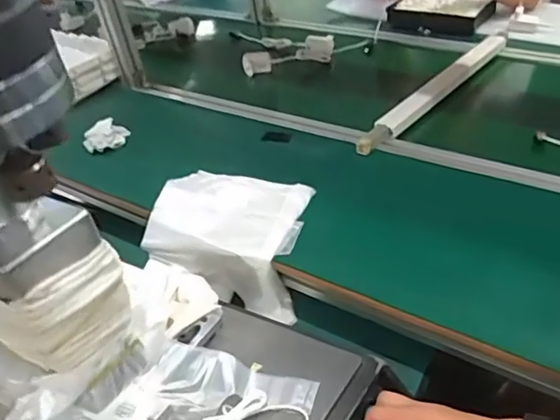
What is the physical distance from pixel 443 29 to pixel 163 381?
1051 millimetres

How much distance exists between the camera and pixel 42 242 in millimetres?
419

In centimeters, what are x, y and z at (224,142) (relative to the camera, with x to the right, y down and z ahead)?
(-9.8, -12.3, 106.3)

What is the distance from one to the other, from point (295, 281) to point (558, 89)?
0.70m

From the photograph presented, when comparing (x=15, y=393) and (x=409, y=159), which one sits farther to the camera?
(x=409, y=159)

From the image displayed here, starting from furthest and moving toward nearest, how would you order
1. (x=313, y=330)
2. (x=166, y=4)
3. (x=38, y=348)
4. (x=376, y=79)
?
(x=166, y=4) → (x=376, y=79) → (x=313, y=330) → (x=38, y=348)

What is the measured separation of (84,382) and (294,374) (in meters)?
0.22

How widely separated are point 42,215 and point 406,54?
3.497 ft

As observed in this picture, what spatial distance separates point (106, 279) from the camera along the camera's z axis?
0.46 m

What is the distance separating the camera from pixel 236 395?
0.57m

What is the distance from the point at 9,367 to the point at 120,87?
92.2cm

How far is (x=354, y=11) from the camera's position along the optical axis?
1.50 meters

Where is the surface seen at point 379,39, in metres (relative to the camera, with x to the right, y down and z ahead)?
(0.230, -0.389, 1.306)

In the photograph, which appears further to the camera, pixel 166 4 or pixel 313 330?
pixel 166 4

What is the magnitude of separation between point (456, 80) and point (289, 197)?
0.44 meters

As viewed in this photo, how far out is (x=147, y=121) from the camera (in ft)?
3.74

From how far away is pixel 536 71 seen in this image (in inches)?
43.49

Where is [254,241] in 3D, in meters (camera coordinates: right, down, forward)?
(-0.031, 0.043, 0.782)

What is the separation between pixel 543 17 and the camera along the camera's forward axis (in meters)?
1.25

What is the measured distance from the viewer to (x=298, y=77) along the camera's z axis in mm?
1268

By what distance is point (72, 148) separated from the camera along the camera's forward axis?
107.3 centimetres

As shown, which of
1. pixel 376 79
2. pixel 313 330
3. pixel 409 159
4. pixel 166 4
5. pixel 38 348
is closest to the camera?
pixel 38 348

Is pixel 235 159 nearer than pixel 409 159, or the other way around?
pixel 409 159
